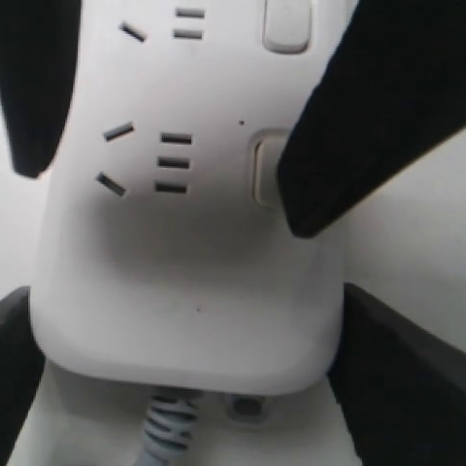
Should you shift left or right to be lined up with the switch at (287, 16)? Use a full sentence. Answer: Aligning the TCP with the switch at (287, 16) requires a shift to the right.
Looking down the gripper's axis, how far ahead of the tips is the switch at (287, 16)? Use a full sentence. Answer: The forward distance from the fingertips along the approach axis to the switch at (287, 16) is 3.6 centimeters.
